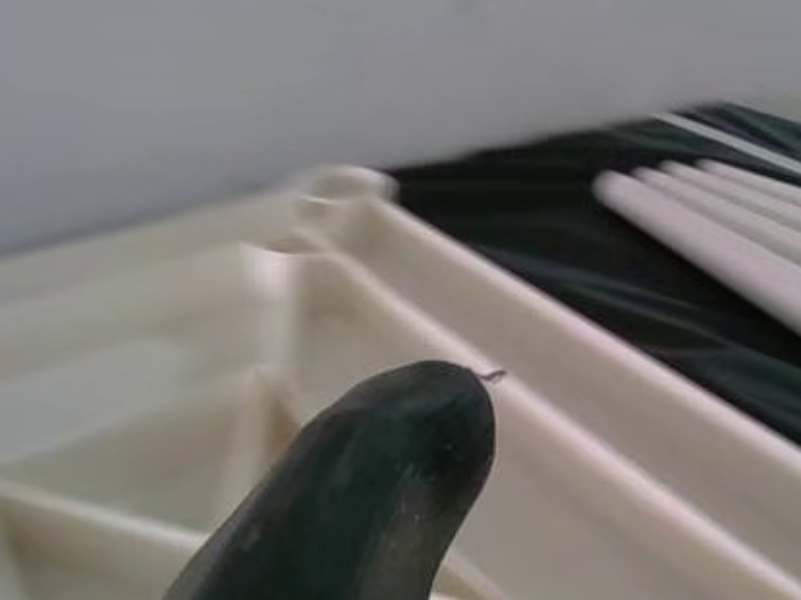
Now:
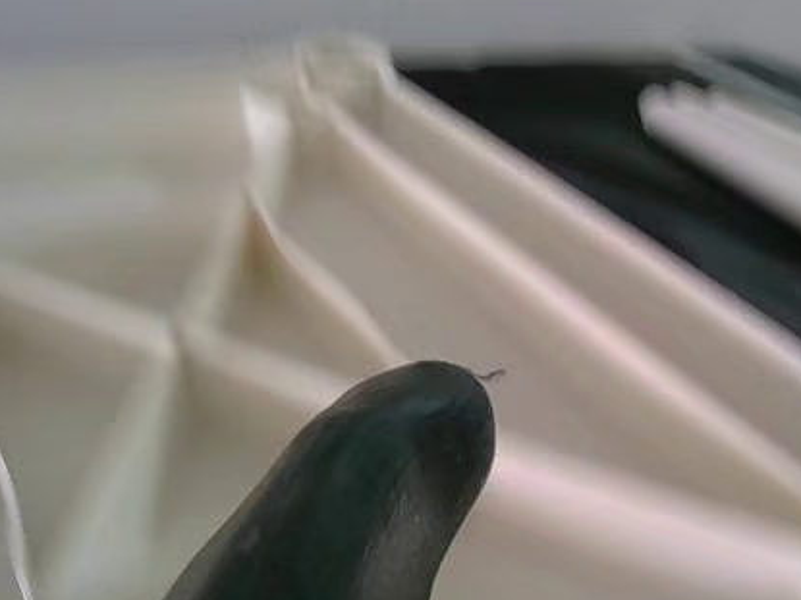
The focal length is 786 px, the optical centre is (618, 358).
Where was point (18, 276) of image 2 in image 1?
[59, 486]
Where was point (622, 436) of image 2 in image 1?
[659, 581]
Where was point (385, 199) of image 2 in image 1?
[396, 339]
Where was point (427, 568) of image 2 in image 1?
on the gripper
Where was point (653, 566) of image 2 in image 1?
out of view
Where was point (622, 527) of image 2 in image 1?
out of view
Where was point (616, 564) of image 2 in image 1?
out of view
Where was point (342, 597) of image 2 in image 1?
on the gripper
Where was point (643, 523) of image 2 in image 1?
out of view
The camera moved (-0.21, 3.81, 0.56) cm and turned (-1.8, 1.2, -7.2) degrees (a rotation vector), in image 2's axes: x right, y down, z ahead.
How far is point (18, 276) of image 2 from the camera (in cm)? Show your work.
Match in image 1: (59, 486)
Lens distortion: too large to triangulate
Estimated depth: about 25.9 cm
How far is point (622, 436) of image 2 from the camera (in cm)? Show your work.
Match in image 1: (659, 581)
Lens distortion: small
Corrected for the turn = (659, 581) rotated by (1.8, -1.2, 7.2) degrees = (616, 557)
Shift in y = 557 - 436 = 121 px
Pixels from centre = 557 - 358 = 199 px
Depth = (focal length * move down - pixels from centre * move ahead) / shift = (786 * 3.81 - 199 * 0.56) / 121 = (2994.66 - 111.44) / 121 = 2883.22 / 121 = 23.8 cm
